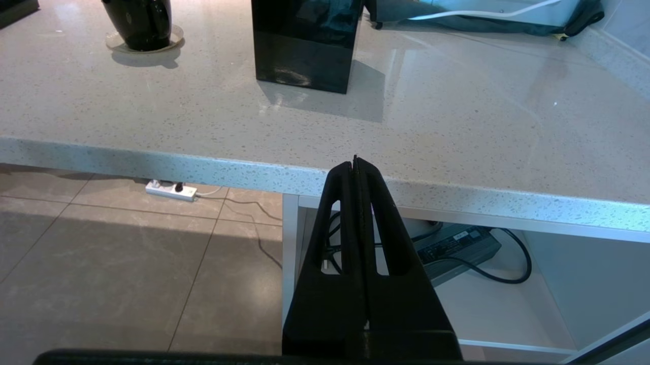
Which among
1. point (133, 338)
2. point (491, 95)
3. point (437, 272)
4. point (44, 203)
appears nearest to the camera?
point (491, 95)

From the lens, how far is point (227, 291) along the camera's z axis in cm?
116.1

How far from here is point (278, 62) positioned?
0.428 meters

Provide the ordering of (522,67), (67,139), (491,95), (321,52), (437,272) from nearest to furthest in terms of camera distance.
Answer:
(67,139)
(321,52)
(491,95)
(522,67)
(437,272)

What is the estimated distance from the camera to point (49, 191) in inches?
53.71

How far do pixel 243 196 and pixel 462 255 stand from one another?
1015mm

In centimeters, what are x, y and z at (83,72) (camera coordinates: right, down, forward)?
(-32.1, -14.9, 42.4)

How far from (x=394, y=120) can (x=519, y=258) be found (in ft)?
1.904

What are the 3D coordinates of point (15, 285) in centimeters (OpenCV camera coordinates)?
(-106.3, 33.8, 110.5)

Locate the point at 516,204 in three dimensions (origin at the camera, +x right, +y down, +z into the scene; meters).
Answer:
(0.202, 0.020, 0.352)

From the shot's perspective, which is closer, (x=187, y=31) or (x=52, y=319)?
(x=187, y=31)

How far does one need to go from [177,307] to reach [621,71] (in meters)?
1.320

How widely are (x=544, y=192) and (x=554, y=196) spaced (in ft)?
0.039

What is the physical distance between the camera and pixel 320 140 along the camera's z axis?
363mm

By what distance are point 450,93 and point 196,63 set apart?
36.8cm

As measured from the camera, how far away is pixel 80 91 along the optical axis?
0.392m

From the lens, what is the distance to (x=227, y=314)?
3.631 ft

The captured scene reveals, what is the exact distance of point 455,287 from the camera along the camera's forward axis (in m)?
0.700

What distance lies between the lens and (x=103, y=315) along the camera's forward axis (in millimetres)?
1070

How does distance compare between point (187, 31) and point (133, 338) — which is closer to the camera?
point (187, 31)

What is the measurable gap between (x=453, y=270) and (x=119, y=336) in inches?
40.58

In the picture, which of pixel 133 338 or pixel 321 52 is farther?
pixel 133 338

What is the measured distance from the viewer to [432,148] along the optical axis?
374 millimetres
